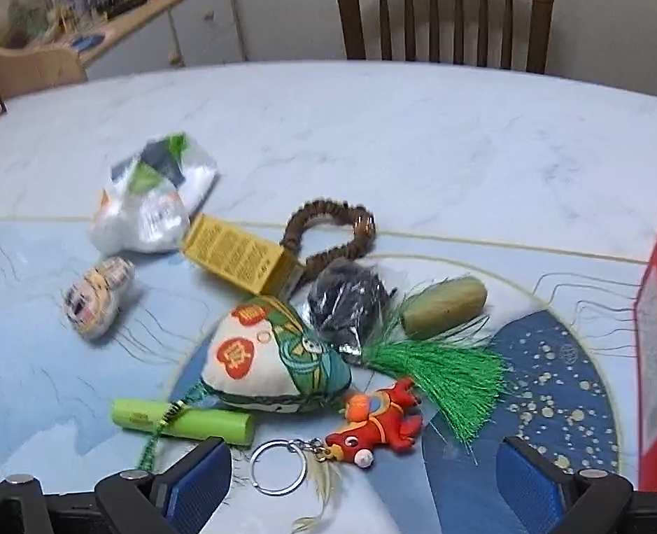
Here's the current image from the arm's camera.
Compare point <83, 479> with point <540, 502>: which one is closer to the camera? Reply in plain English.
That's point <540, 502>.
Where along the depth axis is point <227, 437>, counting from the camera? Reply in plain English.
24.8 cm.
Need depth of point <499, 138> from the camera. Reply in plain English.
Its depth is about 43.5 cm.
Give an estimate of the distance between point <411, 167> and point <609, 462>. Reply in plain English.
Around 27.2 cm.
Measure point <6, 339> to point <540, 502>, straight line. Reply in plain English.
Around 37.7 cm, point to point.
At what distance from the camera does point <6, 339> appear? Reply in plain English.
It's roughly 33.8 cm from the lens.
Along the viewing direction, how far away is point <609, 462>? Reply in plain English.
It's about 21.8 cm away.
